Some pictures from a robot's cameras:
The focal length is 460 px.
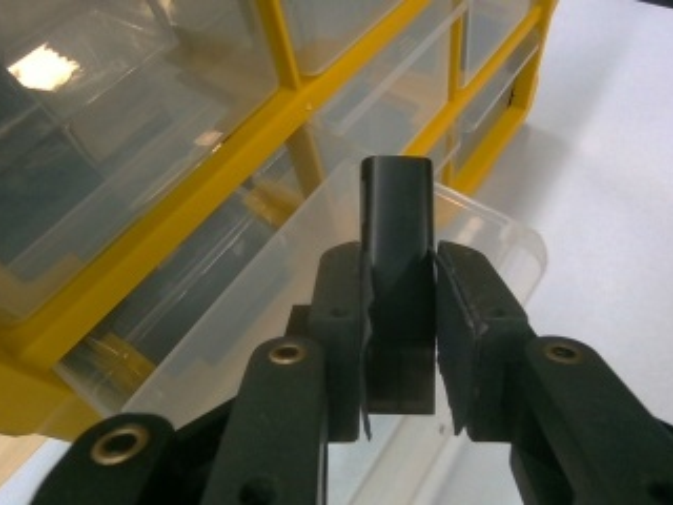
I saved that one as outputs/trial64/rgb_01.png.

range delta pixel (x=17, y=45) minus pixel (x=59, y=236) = -2.5 cm.
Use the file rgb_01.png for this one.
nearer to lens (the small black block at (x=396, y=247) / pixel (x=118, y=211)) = The small black block at (x=396, y=247).
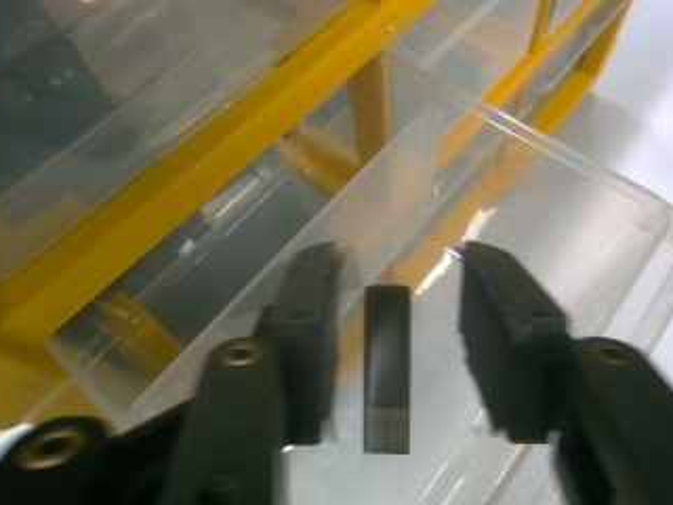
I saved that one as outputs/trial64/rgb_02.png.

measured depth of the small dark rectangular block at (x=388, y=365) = 16.1 cm.
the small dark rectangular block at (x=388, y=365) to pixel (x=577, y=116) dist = 31.0 cm.
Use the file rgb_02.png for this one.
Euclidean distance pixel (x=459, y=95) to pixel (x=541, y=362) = 8.4 cm.
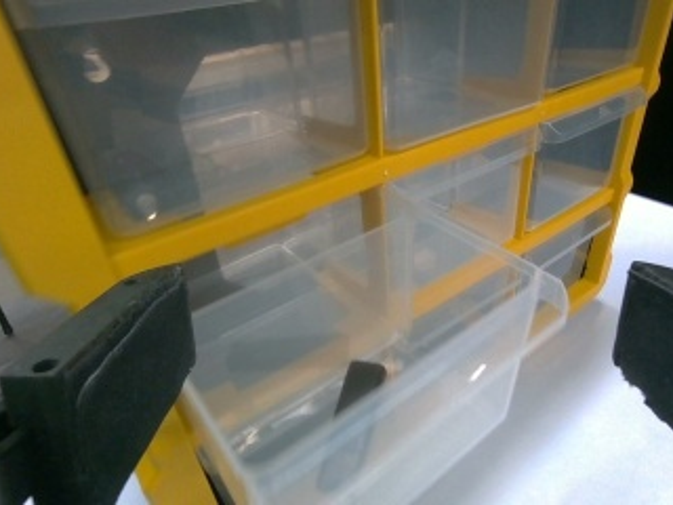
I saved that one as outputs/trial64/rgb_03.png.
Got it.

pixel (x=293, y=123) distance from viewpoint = 18.3 cm.
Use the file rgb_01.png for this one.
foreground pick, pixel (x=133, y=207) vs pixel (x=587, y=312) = Pixel (x=133, y=207).
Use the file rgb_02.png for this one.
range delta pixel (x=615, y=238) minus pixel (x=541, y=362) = 23.7 cm.
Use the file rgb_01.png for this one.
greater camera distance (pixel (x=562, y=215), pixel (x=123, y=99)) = Pixel (x=562, y=215).
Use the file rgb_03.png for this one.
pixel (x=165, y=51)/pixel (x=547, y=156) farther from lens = Pixel (x=547, y=156).
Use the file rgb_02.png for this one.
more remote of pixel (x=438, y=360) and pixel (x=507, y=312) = Pixel (x=438, y=360).
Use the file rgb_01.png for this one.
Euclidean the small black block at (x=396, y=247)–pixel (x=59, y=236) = 9.2 cm.
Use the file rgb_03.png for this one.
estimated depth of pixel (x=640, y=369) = 8.4 cm.
